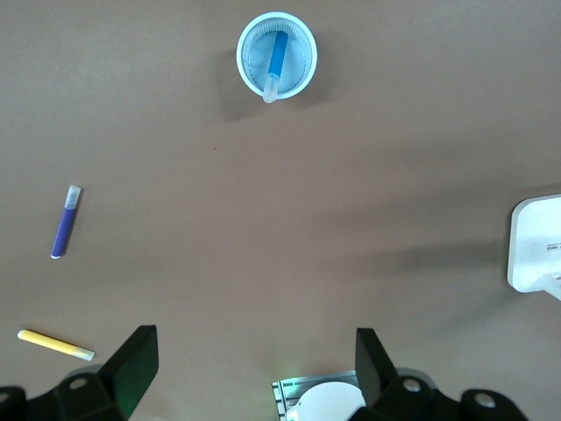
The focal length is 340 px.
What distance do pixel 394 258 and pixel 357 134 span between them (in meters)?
0.218

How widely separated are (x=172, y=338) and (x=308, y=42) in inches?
21.21

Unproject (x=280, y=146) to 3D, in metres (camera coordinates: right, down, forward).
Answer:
(-0.003, -0.098, 0.505)

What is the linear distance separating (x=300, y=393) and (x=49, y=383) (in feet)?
1.609

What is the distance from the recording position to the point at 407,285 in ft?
1.925

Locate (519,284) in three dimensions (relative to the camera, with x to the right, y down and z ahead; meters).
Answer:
(0.402, 0.124, 0.571)

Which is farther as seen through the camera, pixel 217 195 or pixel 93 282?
pixel 93 282

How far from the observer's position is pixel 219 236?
553mm

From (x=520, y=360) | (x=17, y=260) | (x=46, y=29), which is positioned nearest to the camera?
(x=46, y=29)

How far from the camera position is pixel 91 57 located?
0.463 m

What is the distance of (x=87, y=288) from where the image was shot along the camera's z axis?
584mm

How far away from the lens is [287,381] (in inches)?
25.87

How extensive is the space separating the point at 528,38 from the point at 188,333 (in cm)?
70.2

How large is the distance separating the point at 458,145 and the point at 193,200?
41.4 centimetres

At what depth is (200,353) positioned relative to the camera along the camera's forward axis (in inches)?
24.93

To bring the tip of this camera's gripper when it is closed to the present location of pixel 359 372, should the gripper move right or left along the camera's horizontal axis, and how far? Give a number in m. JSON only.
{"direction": "right", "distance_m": 0.043}

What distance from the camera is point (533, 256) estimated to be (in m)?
0.553

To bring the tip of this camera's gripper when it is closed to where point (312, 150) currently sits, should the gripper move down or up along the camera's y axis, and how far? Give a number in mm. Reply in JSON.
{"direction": "up", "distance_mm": 152}

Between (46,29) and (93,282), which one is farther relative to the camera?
(93,282)

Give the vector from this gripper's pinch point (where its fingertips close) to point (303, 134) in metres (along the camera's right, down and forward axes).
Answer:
(0.042, -0.173, 0.336)

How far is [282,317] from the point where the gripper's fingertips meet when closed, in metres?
0.461

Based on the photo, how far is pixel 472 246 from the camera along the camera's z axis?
0.563m

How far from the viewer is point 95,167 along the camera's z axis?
514 millimetres

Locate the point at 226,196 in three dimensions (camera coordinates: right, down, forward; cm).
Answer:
(-8.8, -2.3, 53.1)

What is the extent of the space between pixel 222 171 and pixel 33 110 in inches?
11.12

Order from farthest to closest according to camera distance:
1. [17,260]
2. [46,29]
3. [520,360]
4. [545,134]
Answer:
[520,360] > [17,260] > [545,134] > [46,29]

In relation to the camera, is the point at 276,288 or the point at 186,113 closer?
the point at 186,113
